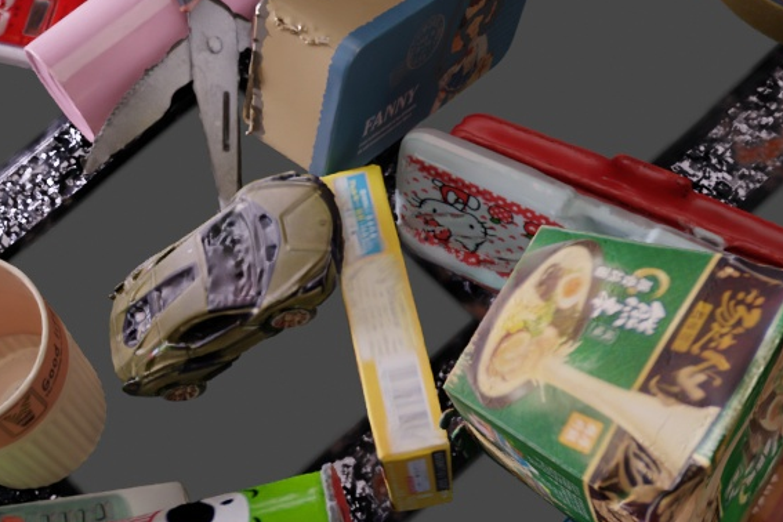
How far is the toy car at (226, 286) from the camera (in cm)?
59.9
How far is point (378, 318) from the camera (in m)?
0.566
